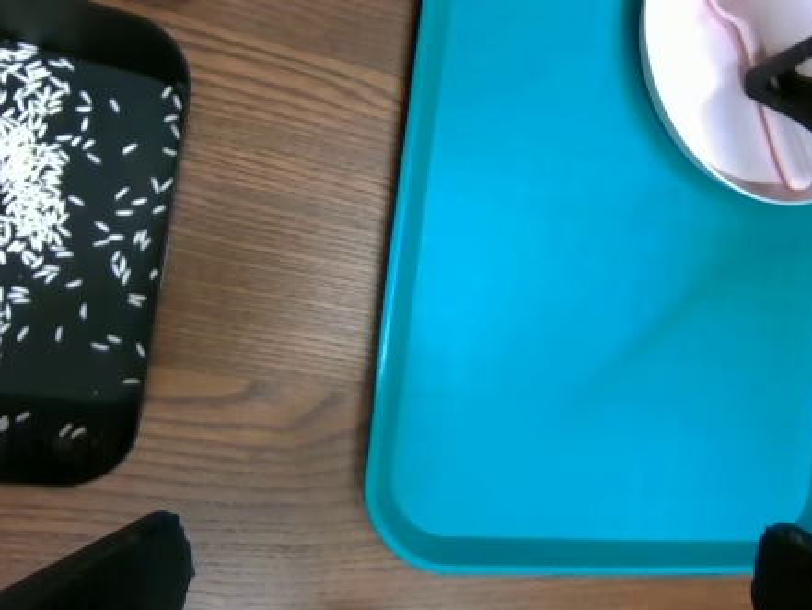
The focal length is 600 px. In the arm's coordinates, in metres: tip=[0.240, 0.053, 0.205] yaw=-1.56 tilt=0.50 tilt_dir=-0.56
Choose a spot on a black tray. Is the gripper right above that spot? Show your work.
Black tray: pixel (52, 378)
Going straight down, the gripper lands at: (350, 384)
Error right in the image ≈ -0.130 m
Error up in the image ≈ 0.006 m
Image right, in the arm's axes = (cos(yaw), sin(yaw)) = (cos(-1.56), sin(-1.56)) = (0.011, -1.000)
Image up, in the arm's axes = (-sin(yaw), cos(yaw)) = (1.000, 0.011)
Move = error right × image right + error up × image up = -0.130 × (0.011, -1.000) + 0.006 × (1.000, 0.011) = (0.005, 0.130) m
New position = tip + move = (0.240, 0.053) + (0.005, 0.130) = (0.245, 0.183) m
Length of the move = √(0.005² + 0.130²) = 0.130 m
Lined up (within 0.02 m)? 0.130 ≥ 0.02, so no
